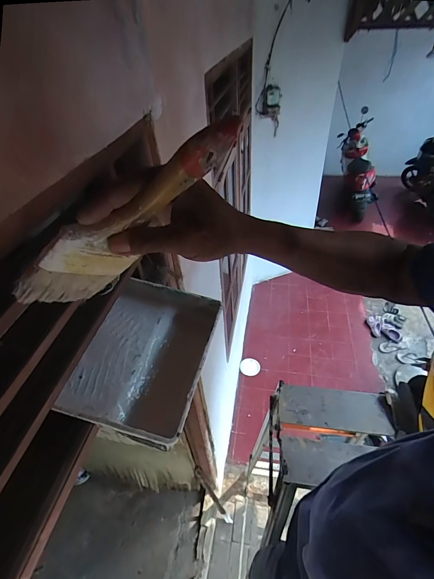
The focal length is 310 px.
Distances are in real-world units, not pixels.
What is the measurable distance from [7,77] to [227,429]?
2.39 m

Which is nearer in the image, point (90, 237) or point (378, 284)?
point (90, 237)

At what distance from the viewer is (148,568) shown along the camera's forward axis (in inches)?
71.36

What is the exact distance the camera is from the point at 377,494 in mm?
280

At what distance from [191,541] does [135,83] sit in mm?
2337

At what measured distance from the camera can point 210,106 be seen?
1018 mm

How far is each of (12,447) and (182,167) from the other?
41.5 cm

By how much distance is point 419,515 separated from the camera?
222 millimetres

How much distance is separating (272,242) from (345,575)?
0.30 m

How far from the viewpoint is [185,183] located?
0.656 feet

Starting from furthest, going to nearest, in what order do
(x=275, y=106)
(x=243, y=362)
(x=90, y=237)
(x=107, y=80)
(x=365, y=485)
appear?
(x=243, y=362) → (x=275, y=106) → (x=107, y=80) → (x=365, y=485) → (x=90, y=237)

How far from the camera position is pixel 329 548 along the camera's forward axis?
0.981 ft

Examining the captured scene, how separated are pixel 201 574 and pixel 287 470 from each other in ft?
5.50

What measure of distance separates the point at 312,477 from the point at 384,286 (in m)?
0.51

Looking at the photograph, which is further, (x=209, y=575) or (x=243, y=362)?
(x=243, y=362)

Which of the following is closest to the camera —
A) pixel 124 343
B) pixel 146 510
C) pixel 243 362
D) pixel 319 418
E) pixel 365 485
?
pixel 365 485

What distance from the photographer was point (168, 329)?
24.22 inches

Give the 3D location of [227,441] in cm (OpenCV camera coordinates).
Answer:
(8.2, 116.3, 235.1)

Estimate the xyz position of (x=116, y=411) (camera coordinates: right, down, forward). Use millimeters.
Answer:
(-158, 191, 482)

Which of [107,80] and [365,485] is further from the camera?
[107,80]

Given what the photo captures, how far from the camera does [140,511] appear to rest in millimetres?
2003

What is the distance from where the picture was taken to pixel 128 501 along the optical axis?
2030mm

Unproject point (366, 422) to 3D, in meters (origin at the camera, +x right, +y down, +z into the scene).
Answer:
(0.368, 0.327, 0.755)
